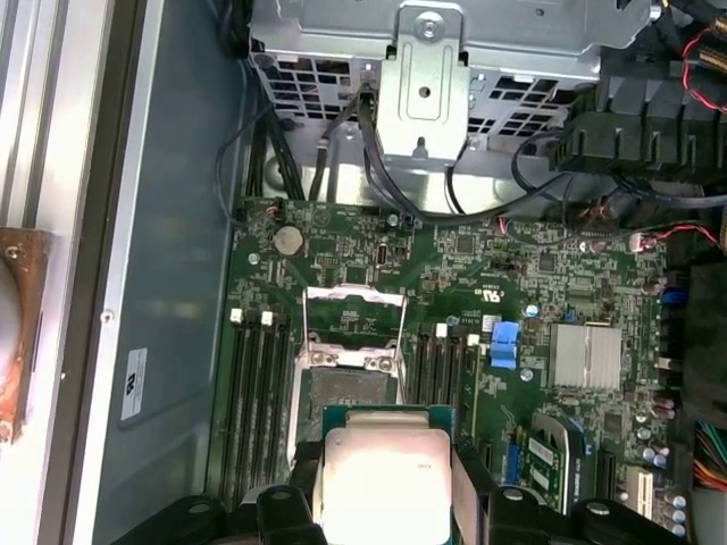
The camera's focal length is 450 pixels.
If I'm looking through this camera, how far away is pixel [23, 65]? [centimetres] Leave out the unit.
35.1
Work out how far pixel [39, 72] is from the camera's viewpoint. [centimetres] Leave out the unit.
35.1
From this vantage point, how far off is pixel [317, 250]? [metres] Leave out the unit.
0.315
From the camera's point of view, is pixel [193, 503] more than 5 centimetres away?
Yep
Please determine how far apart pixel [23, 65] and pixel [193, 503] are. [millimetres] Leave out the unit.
401
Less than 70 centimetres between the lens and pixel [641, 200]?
Yep
